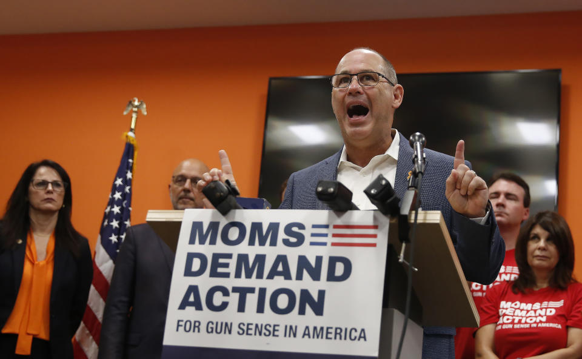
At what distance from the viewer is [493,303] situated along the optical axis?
318 cm

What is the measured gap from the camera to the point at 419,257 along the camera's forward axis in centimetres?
139

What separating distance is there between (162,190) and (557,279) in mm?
2863

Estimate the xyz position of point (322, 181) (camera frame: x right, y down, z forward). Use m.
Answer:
(0.06, 0.00, 1.28)

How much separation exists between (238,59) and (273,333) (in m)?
3.92

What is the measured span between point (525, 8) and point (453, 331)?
3337 millimetres

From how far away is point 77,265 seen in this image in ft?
12.3

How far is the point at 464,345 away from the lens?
3.25m

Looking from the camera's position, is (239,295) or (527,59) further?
(527,59)

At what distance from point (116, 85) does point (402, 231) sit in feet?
14.2

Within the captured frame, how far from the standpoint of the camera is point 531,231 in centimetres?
327

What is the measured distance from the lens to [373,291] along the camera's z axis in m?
1.24

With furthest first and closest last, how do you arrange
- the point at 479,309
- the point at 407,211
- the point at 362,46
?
the point at 362,46 > the point at 479,309 > the point at 407,211

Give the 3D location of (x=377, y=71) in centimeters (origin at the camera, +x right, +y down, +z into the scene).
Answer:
(29, -37, 215)

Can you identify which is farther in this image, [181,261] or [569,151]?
[569,151]

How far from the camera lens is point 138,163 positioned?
4906mm

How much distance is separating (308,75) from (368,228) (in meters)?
3.60

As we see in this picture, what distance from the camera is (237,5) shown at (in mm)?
4746

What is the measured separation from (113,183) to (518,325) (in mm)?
2745

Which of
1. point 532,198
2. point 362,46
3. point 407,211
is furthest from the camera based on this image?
point 362,46

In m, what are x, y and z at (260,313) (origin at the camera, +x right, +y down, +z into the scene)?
(-0.06, 0.27, 1.30)

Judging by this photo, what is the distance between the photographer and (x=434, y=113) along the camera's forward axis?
4.29m

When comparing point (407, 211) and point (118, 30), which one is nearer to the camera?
point (407, 211)
